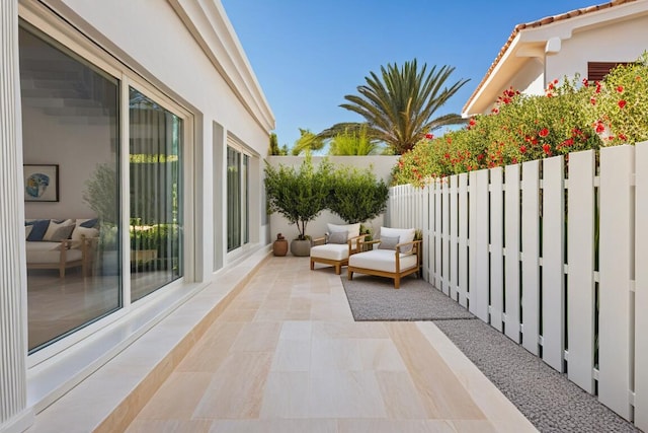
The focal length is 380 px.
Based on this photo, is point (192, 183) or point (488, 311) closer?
point (488, 311)

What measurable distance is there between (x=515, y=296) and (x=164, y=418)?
9.58ft

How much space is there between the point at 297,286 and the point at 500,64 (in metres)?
5.61

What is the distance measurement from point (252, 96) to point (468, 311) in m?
5.31

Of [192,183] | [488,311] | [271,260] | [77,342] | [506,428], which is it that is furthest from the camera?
[271,260]

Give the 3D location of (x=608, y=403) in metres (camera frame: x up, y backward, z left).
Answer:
(-1.10, -2.28, -1.68)

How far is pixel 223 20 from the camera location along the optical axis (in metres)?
4.63

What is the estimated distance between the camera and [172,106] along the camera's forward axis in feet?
13.6

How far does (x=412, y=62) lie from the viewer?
39.4 feet

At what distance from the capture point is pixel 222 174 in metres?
5.63

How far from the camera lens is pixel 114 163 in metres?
3.01

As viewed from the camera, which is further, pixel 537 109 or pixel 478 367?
pixel 537 109

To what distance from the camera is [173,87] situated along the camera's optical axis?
3713mm

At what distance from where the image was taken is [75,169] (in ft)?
8.30

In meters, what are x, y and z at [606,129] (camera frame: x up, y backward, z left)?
(0.70, -3.09, -2.27)

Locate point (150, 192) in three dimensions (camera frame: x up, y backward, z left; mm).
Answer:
(229, -3631, 1639)

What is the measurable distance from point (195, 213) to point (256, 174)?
4635 millimetres

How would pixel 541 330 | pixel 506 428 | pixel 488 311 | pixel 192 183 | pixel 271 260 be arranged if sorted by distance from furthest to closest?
pixel 271 260 → pixel 192 183 → pixel 488 311 → pixel 541 330 → pixel 506 428

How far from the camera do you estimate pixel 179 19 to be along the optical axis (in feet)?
12.6

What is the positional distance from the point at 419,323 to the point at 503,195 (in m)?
1.54

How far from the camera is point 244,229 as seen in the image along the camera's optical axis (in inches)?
324

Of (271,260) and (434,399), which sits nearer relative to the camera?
(434,399)

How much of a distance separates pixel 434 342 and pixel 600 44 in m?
6.07
